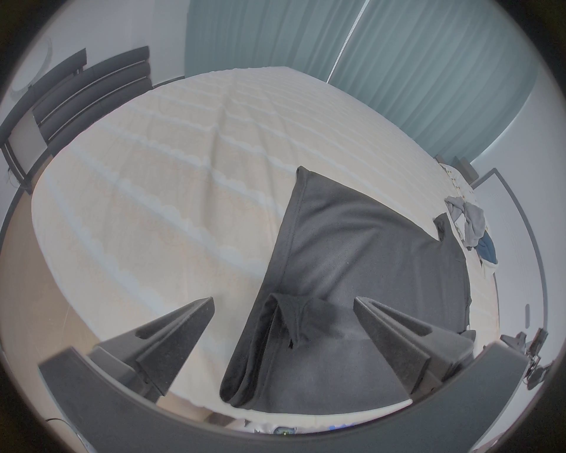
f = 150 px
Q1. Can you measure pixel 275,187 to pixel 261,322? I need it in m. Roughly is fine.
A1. 0.15

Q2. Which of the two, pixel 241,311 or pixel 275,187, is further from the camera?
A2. pixel 275,187

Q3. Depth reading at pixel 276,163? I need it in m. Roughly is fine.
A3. 0.22

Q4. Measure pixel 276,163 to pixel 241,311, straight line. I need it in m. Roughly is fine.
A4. 0.19

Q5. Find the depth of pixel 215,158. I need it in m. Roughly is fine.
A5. 0.19

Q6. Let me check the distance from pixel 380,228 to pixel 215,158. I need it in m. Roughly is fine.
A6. 0.26

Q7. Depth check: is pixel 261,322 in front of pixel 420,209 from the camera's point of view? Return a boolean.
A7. True

